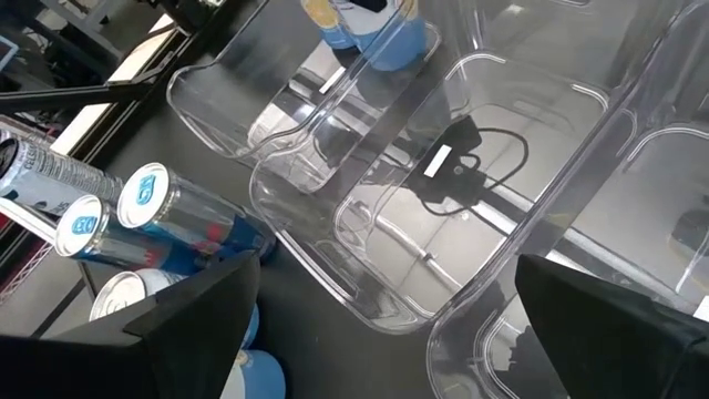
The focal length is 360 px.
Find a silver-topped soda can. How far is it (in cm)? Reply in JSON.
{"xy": [168, 208], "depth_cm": 26.4}
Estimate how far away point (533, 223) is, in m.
0.200
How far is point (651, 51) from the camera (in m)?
0.195
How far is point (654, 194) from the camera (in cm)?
25.0
